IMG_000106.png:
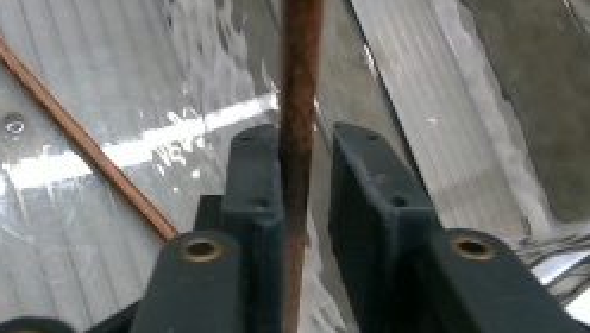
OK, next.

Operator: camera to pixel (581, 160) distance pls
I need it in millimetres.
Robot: 285 mm.
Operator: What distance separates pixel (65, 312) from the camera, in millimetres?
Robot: 178 mm.
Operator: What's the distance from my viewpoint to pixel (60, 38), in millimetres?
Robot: 201 mm.
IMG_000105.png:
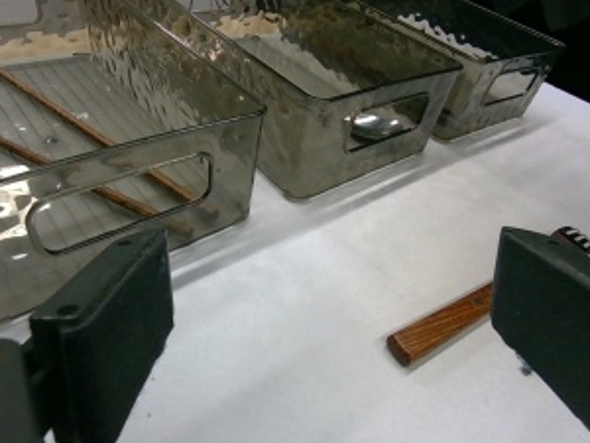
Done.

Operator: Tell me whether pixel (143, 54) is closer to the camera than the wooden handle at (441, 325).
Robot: No.
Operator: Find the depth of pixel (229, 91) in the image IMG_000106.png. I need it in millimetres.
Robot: 198 mm.
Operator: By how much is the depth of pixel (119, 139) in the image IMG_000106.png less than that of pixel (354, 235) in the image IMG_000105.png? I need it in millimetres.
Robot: 68 mm.
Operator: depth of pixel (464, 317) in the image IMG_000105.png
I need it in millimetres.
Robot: 225 mm.
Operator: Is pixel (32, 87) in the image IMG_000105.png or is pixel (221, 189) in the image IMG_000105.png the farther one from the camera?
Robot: Pixel (32, 87) in the image IMG_000105.png.
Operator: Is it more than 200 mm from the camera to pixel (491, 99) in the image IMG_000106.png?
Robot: Yes.
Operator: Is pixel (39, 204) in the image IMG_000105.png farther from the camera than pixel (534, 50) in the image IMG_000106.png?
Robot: No.
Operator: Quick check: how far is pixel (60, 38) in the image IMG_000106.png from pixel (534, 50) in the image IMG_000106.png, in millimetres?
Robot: 248 mm.
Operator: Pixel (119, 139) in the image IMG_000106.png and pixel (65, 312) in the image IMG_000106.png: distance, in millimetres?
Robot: 68 mm.
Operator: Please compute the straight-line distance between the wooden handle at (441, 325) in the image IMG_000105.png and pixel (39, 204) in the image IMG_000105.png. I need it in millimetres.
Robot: 192 mm.
